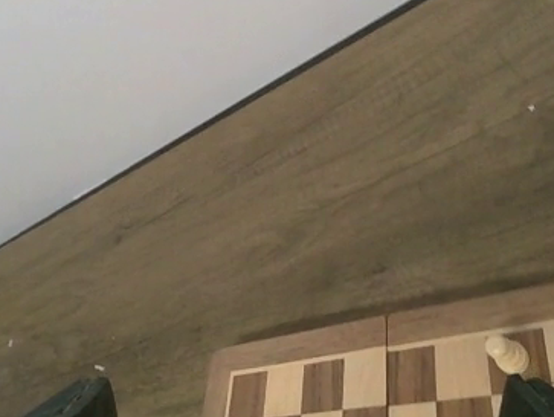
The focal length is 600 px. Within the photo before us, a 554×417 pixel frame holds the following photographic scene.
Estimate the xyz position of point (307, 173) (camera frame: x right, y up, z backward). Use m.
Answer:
(0.026, 0.030, -0.505)

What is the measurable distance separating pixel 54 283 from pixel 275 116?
322mm

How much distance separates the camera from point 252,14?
57.4cm

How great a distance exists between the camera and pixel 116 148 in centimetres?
71.7

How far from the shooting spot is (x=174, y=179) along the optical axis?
24.91 inches

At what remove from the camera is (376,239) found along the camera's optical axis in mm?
425

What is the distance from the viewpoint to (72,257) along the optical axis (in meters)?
0.686

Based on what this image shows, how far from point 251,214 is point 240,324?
4.06 inches

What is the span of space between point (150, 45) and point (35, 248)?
0.317 m

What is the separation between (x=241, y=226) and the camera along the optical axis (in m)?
0.524

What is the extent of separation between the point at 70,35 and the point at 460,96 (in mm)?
383

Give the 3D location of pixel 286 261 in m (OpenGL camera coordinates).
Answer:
(0.007, -0.042, -0.470)

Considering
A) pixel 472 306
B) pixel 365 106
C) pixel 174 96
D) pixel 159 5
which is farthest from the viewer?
pixel 174 96

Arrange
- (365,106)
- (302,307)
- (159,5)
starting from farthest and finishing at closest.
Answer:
(159,5) > (365,106) > (302,307)

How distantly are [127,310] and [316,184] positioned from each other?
0.224m

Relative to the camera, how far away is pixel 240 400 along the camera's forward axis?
0.397m

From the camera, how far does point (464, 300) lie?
33.1cm

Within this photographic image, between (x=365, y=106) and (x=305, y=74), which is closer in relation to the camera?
(x=365, y=106)

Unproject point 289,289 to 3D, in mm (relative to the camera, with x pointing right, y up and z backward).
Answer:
(9, -61, -453)

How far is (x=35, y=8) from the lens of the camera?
0.566 metres

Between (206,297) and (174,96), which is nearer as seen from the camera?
(206,297)

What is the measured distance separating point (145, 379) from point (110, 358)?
6.0 centimetres

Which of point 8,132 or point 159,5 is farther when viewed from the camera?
point 8,132
